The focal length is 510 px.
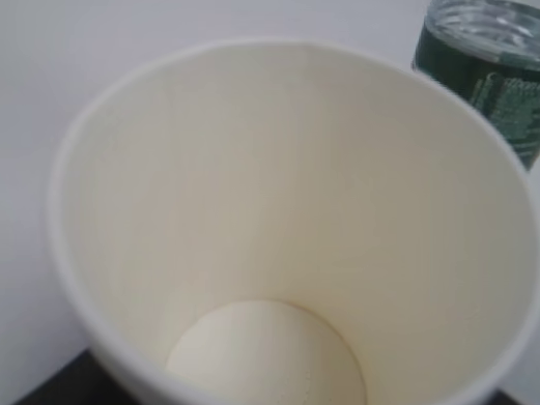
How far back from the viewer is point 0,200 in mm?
213

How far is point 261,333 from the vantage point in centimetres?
16.7

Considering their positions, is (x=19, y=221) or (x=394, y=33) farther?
(x=394, y=33)

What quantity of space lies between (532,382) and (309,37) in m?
0.262

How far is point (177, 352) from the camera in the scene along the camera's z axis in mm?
159

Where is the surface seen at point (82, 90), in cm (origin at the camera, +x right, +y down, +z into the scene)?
(-10.4, -6.2, 28.2)

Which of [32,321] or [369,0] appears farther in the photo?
[369,0]

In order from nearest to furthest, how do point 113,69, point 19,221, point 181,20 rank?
point 19,221 → point 113,69 → point 181,20

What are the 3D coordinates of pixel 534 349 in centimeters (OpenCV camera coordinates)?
(9.2, 5.1, 18.0)

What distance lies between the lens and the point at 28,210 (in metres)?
0.209

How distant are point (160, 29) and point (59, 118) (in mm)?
120

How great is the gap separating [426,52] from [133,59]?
0.187m

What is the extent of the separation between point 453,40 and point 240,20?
0.216 meters

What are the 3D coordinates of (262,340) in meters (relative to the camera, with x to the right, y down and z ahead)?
(-0.002, 0.045, 0.165)

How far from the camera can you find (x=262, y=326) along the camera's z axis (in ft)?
0.552

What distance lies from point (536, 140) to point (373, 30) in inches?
8.12

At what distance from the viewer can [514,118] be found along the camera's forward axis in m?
0.190

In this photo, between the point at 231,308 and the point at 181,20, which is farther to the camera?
the point at 181,20

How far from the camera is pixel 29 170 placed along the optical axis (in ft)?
0.750

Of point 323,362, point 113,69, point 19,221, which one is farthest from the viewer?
point 113,69

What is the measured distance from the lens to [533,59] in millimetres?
179

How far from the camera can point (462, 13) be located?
7.57 inches

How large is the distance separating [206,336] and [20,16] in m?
0.288
